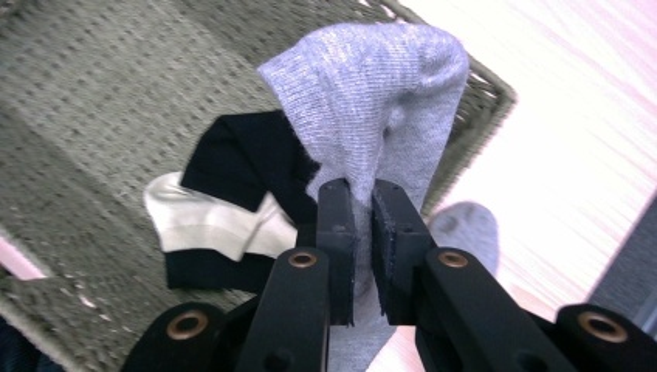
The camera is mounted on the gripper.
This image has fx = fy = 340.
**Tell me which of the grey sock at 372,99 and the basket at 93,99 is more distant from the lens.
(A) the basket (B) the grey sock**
A

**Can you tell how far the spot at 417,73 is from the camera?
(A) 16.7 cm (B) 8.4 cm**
B

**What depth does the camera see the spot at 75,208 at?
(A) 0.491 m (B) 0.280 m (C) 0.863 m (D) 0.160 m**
B

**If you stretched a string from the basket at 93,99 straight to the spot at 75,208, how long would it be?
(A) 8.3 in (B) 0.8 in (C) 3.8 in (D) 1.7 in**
C

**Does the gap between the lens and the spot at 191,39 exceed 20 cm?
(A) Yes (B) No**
A

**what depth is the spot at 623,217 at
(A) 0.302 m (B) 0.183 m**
A

